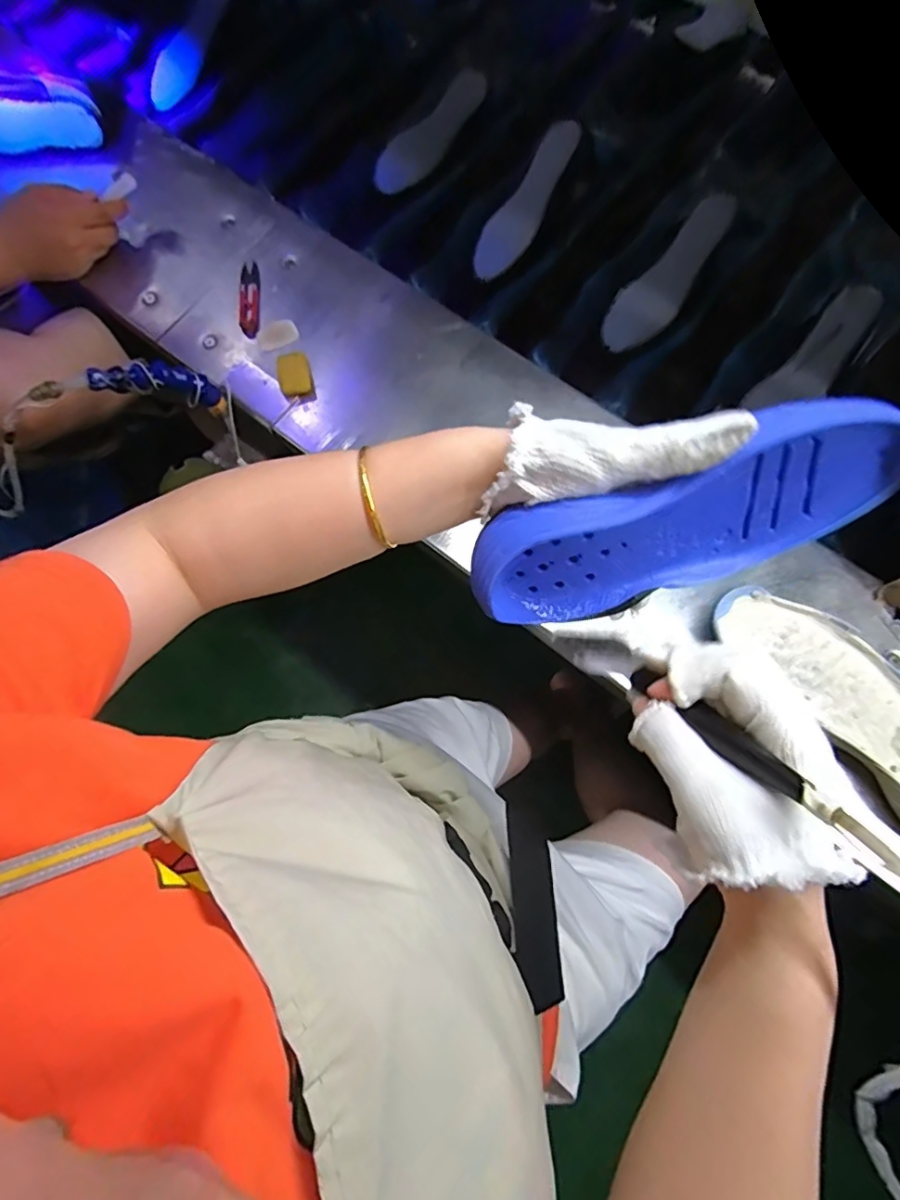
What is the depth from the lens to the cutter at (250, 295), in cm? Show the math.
Opposite edges: (249, 263), (249, 339)
True size across the line of sight ≈ 9.1 cm
Apparent size = 339 − 263 = 76 px
Focal length ≈ 560 px
Distance from the camera = focal length × true size ÷ apparent size = 560 × 9.1 ÷ 76 = 67.1 cm
